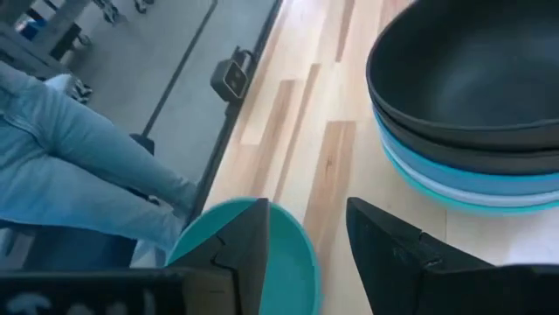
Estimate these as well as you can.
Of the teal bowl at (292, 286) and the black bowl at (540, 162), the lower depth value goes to the black bowl.
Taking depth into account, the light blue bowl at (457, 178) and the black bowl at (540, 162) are 38 millimeters apart.
